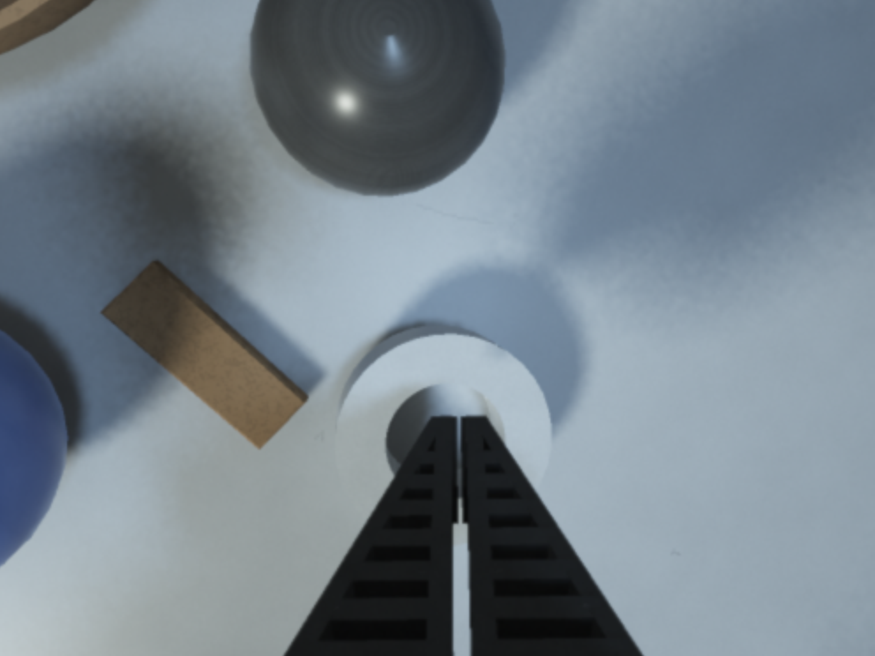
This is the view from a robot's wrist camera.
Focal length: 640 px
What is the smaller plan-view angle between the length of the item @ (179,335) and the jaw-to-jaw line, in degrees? ~46 deg
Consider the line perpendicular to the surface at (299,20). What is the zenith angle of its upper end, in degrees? ~37 deg
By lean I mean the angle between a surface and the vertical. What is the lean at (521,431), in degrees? ~90 deg
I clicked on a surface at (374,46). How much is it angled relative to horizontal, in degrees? ~10 deg
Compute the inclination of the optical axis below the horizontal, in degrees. ~79 deg
